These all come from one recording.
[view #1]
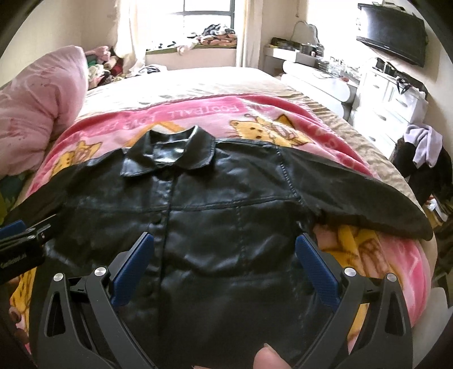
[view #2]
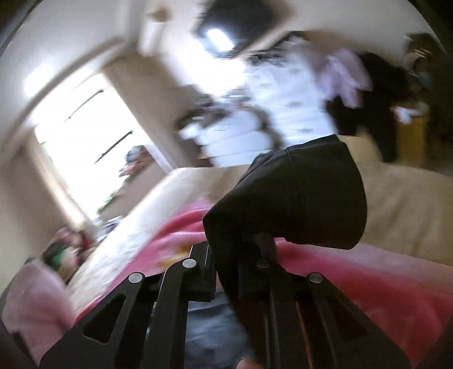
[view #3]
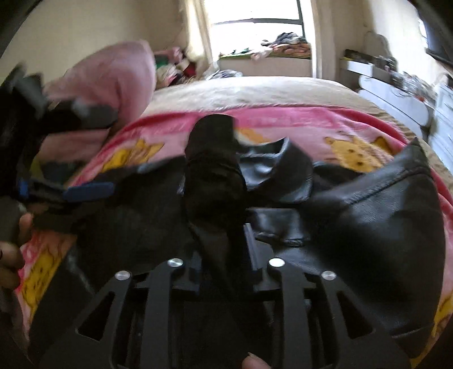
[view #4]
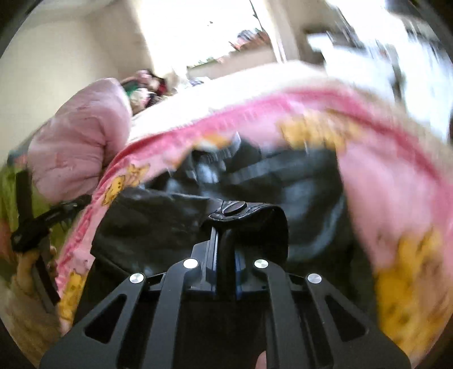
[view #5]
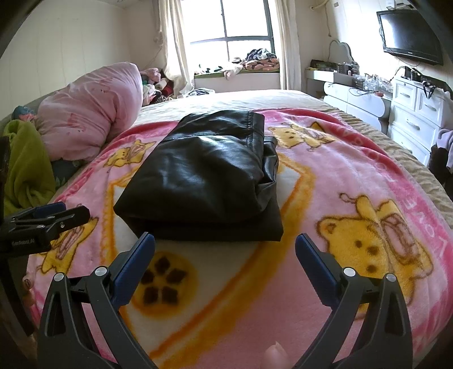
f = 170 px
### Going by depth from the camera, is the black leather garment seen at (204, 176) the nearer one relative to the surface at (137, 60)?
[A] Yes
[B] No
[A] Yes

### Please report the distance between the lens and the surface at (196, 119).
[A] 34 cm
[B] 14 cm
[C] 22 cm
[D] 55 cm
[A] 34 cm

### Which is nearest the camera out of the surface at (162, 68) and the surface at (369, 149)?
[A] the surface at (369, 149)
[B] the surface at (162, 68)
[A] the surface at (369, 149)

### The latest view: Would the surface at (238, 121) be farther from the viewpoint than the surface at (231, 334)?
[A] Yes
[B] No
[A] Yes

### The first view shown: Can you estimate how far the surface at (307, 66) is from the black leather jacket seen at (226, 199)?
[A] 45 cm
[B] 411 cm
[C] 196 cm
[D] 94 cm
[C] 196 cm

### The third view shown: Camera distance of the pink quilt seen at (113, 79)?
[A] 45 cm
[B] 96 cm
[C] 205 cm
[A] 45 cm

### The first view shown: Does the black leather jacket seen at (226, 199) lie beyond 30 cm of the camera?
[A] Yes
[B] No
[B] No

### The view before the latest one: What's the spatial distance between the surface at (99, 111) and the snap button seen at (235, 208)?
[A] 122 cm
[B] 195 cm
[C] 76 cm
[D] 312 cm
[C] 76 cm

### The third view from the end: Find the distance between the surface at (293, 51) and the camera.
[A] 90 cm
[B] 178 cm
[B] 178 cm

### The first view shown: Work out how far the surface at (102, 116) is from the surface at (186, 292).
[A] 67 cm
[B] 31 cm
[A] 67 cm

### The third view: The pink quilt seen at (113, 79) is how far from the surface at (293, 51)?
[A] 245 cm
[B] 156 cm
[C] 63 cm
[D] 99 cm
[A] 245 cm

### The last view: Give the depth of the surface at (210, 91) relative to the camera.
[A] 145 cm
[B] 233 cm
[B] 233 cm

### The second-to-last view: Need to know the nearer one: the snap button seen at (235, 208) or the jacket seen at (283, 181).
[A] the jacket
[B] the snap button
[B] the snap button

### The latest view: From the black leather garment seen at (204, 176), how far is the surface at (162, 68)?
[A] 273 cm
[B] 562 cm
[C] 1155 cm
[A] 273 cm

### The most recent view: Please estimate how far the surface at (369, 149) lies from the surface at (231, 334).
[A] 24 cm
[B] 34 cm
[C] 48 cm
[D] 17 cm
[C] 48 cm

